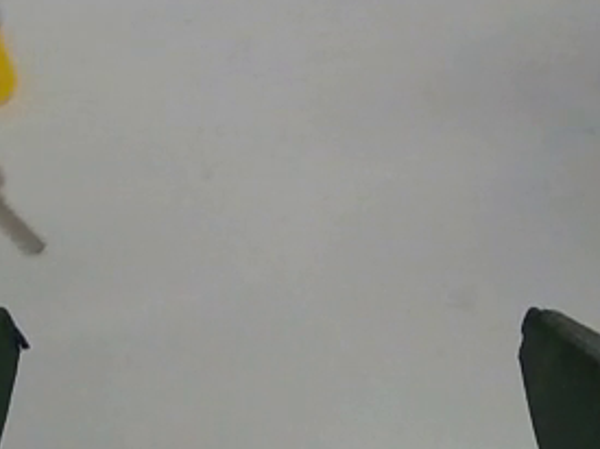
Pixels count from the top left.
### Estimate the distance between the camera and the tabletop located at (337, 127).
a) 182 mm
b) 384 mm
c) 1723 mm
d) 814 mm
b

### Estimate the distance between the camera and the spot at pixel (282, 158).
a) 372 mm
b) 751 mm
a

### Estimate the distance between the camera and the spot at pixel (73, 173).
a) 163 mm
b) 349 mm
b

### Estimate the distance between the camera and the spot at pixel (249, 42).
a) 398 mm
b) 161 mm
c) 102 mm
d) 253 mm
a

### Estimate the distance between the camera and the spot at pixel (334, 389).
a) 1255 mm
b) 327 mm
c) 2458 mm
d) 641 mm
b

